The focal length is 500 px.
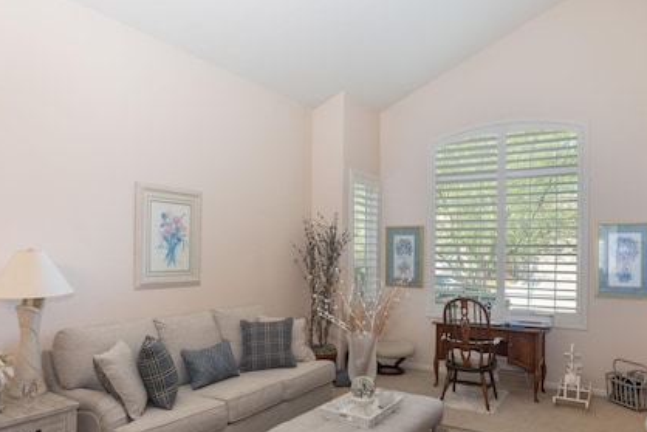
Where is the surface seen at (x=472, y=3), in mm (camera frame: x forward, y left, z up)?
(4998, -1418, 2007)

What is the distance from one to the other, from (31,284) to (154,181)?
4.77 ft

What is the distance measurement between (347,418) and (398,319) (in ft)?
11.0

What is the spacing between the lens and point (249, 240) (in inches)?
197

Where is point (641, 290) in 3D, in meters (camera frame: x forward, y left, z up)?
(4.94, -3.10, -0.73)

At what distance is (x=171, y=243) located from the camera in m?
4.12

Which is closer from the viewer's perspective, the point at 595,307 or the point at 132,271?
the point at 132,271

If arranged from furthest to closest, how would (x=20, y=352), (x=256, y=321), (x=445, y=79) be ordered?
(x=445, y=79)
(x=256, y=321)
(x=20, y=352)

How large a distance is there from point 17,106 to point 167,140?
3.89ft

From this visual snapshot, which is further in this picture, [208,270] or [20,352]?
[208,270]

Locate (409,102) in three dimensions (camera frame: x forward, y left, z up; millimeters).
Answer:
(6312, -1045, 1368)

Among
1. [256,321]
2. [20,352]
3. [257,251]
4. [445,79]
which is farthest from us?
[445,79]

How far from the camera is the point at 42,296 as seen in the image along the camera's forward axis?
275 cm

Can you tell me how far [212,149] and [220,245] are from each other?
0.87 m

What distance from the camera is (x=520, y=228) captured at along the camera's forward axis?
554 centimetres

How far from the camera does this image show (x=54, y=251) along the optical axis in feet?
10.8

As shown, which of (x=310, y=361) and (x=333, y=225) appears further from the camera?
(x=333, y=225)

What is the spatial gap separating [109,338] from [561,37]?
522 centimetres

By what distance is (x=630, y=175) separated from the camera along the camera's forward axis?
5.07 m

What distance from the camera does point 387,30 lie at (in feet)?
16.3

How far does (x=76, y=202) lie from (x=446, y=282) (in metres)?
4.07

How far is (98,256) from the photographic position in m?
3.57

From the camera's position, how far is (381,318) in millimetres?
6046
